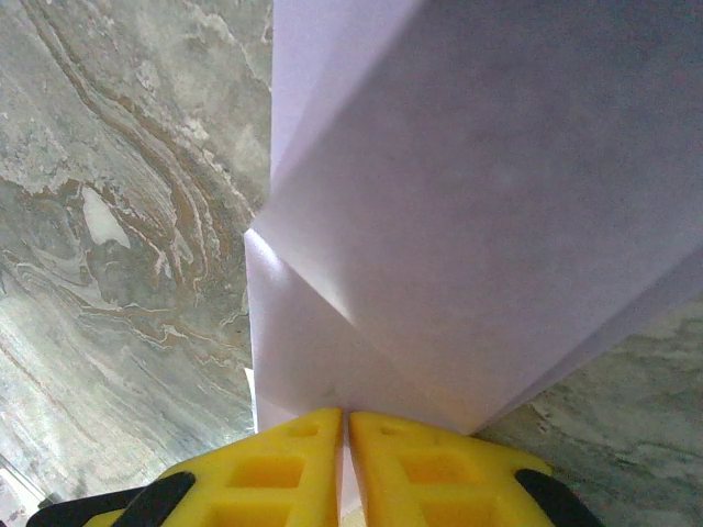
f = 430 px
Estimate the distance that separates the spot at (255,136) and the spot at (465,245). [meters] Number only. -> 0.041
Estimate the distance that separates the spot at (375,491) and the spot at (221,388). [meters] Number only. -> 0.073
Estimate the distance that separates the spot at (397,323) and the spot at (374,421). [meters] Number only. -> 0.022
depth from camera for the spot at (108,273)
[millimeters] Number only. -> 133
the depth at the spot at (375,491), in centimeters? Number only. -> 6.0
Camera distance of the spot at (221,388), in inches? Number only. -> 4.8
